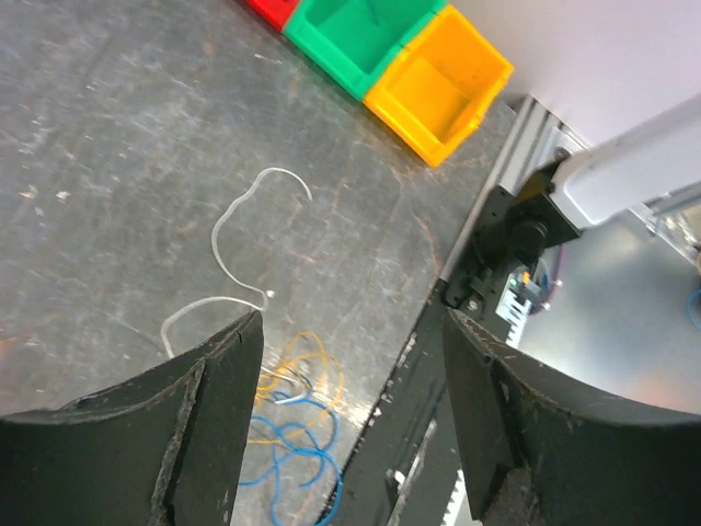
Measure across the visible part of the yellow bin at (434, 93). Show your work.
True span ≈ 12.1 cm
Edge pixels: (404, 49), (478, 124)
Apparent span = √((478 - 404)² + (124 - 49)²) = 105 px
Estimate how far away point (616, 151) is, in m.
0.36
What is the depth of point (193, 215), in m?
0.42
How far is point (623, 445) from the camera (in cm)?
4.9
